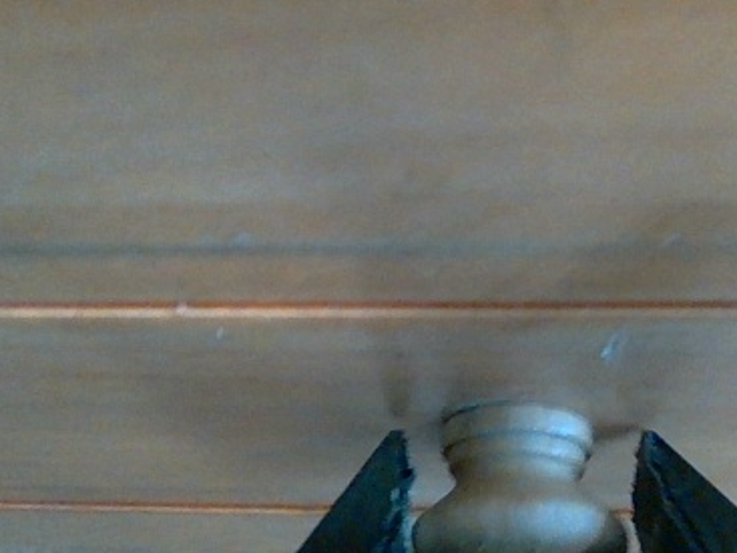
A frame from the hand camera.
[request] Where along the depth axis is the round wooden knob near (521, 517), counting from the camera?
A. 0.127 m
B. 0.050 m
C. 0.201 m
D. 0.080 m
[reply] D
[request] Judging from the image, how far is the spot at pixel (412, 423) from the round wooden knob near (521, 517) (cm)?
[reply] 1.8 cm
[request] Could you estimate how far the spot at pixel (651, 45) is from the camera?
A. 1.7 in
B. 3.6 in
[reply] A
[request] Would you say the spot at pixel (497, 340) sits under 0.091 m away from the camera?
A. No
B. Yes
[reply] B
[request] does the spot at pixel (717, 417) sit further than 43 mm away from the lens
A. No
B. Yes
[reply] B
